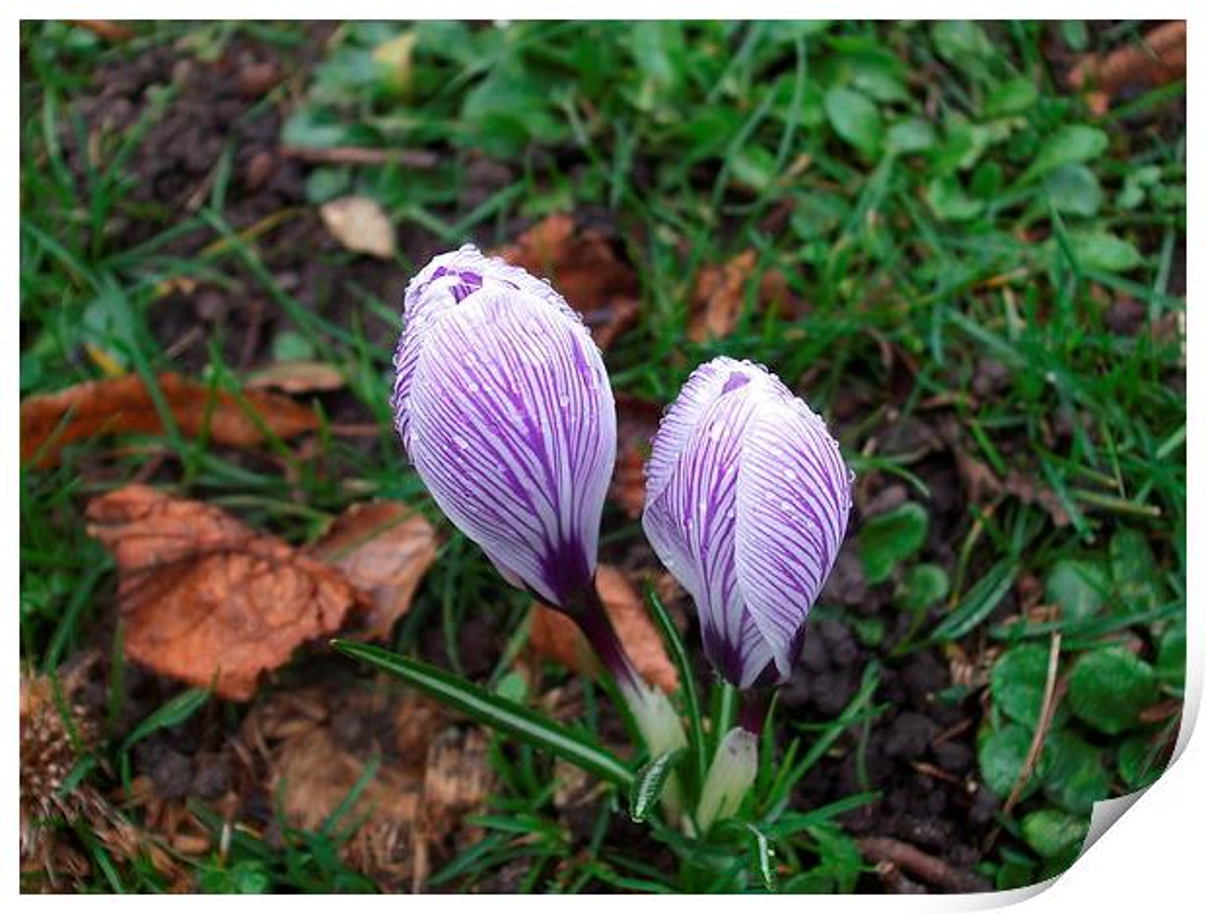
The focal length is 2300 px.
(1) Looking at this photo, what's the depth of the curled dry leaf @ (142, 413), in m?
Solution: 0.402 m
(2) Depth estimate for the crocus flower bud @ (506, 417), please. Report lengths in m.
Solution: 0.284 m
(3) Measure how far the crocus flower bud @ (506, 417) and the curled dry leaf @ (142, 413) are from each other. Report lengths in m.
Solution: 0.137 m
